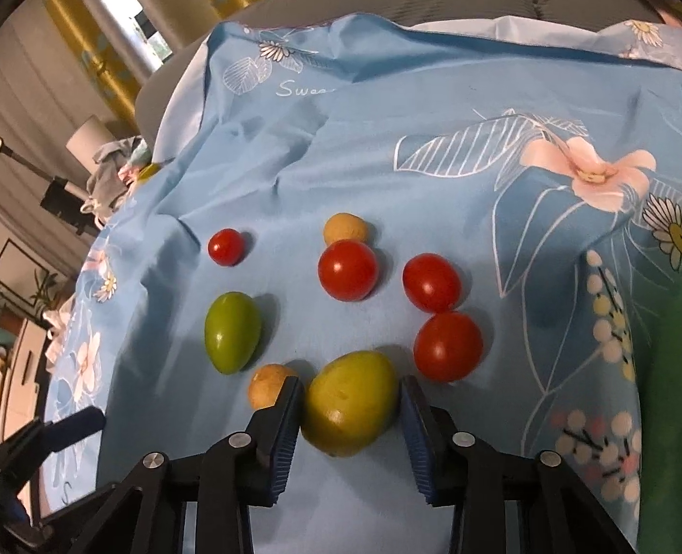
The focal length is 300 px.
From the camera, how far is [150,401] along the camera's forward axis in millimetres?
172

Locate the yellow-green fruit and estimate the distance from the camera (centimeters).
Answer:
(351, 404), 9.8 centimeters

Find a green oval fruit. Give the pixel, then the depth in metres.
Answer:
(232, 338), 0.147 metres

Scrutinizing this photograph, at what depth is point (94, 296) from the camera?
29.0cm

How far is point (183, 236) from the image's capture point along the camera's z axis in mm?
234

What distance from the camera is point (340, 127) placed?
26.7cm

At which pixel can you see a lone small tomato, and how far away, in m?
(225,246), 0.206 m

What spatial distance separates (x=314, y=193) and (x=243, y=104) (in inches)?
12.01

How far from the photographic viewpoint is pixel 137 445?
0.151m

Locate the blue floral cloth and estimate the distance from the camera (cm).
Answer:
(449,120), 21.8 cm

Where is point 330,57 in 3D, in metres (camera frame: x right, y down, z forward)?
(-0.017, -0.302, 0.330)

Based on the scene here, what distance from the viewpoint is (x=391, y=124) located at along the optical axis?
0.238 metres

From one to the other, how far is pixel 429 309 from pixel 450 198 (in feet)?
0.245

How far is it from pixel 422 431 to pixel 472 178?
0.144 m

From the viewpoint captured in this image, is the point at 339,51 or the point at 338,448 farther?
the point at 339,51

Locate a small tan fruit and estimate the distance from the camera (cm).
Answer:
(267,384), 12.4 cm

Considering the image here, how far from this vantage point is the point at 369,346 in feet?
0.461

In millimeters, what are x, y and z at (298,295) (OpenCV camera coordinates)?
(-25, 11, 176)

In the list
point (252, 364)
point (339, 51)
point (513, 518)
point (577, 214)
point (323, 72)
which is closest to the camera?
point (513, 518)

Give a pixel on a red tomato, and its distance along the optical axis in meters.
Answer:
(448, 346), 0.106 meters

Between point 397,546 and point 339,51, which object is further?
point 339,51

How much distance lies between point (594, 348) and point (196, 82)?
58.7cm

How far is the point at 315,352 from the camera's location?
5.91 inches
